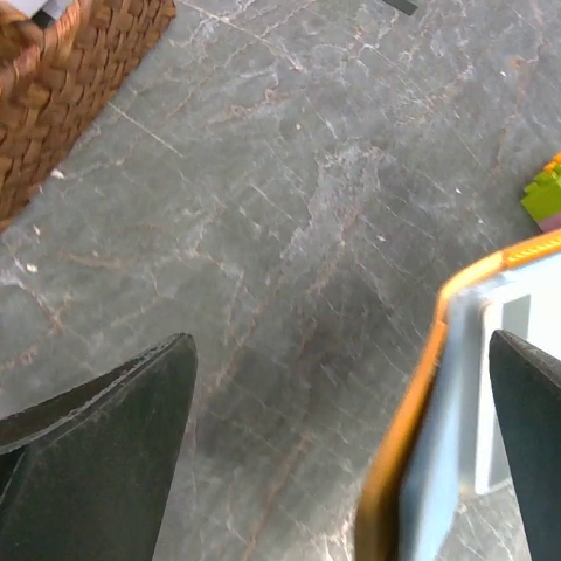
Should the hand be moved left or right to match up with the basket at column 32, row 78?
I'm going with left.
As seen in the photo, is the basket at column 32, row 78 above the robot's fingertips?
Yes.
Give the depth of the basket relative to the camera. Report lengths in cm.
The basket sits about 14.5 cm away.
